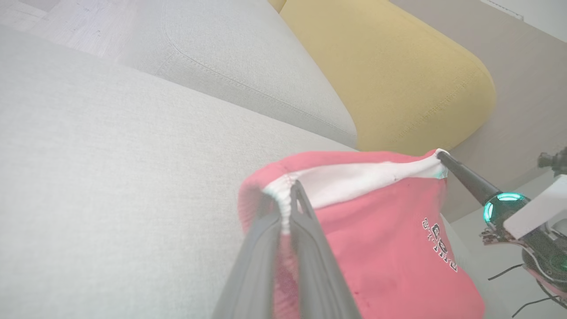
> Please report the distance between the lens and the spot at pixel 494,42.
65.8 centimetres.
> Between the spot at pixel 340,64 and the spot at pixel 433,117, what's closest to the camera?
The spot at pixel 433,117.
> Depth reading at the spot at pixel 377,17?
71.9 centimetres.
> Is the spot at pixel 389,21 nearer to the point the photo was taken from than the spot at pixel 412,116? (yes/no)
No.
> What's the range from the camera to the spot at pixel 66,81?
13.4 centimetres.
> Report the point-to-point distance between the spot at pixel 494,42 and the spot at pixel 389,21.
34.3 centimetres.
